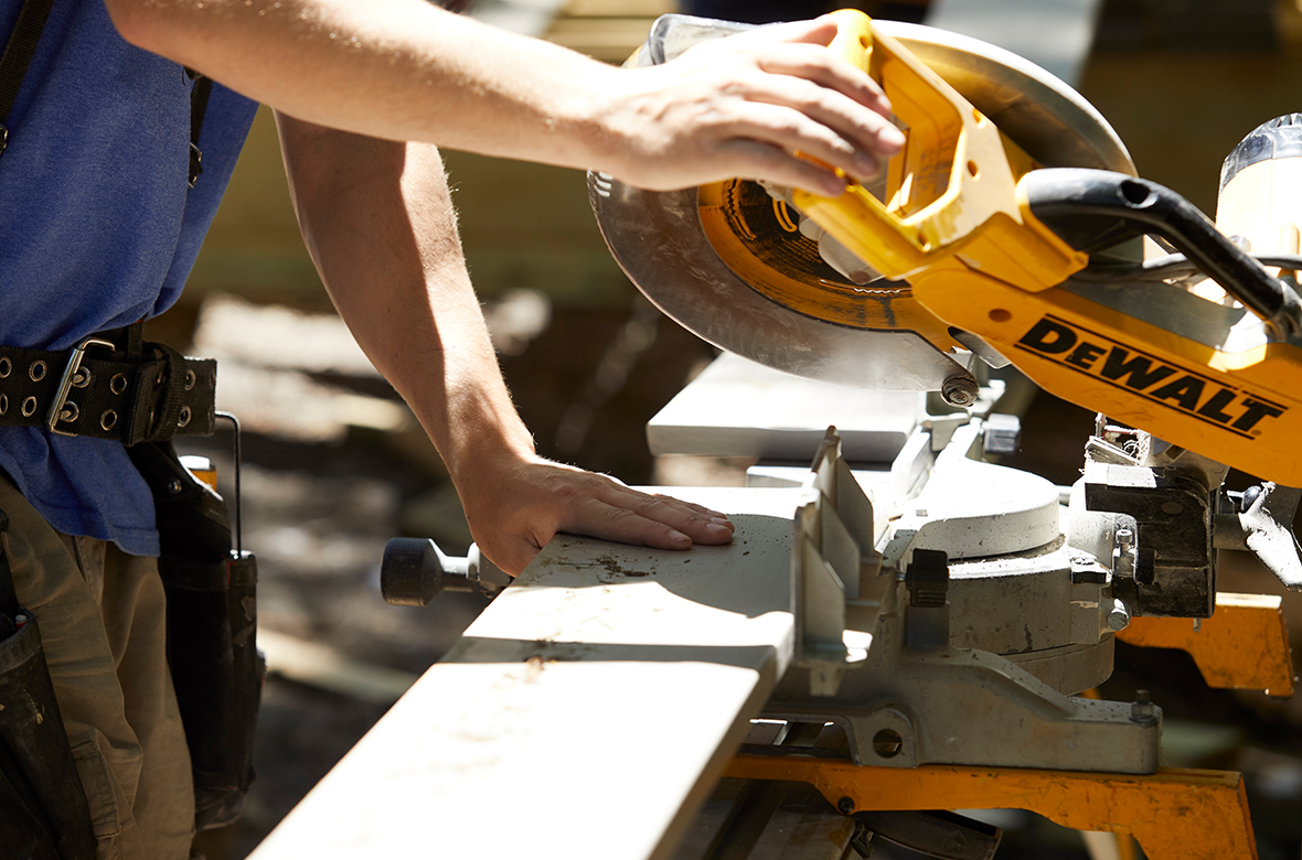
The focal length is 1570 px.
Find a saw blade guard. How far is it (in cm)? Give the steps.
Location: (811, 267)
Edge pixels: (659, 305), (1089, 107)
Size in pixels = sqrt((1089 - 659)**2 + (305 - 107)**2) = 473 px
Actual size ~ 25.9 cm
Distance = focal length * actual size / size in pixels = 1570 * 25.9 / 473 = 86.0 cm
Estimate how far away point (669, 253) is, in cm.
85.9
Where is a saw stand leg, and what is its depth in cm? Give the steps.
Location: (1047, 794)
Edge pixels: (730, 766), (1250, 821)
Size in pixels = sqrt((1250 - 730)**2 + (821 - 766)**2) = 523 px
Actual size ~ 25.7 cm
Distance = focal length * actual size / size in pixels = 1570 * 25.7 / 523 = 77.1 cm
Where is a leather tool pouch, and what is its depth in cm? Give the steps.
Location: (206, 633)
Edge pixels: (169, 442), (234, 820)
Size in pixels = sqrt((234 - 169)**2 + (820 - 442)**2) = 384 px
Actual size ~ 23.8 cm
Distance = focal length * actual size / size in pixels = 1570 * 23.8 / 384 = 97.3 cm
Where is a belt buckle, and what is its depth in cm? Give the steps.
Location: (67, 385)
Edge pixels: (51, 432), (92, 337)
Size in pixels = sqrt((92 - 51)**2 + (432 - 337)**2) = 103 px
Actual size ~ 5.4 cm
Distance = focal length * actual size / size in pixels = 1570 * 5.4 / 103 = 82.3 cm
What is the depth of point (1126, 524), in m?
0.873
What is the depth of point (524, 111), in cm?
66.5
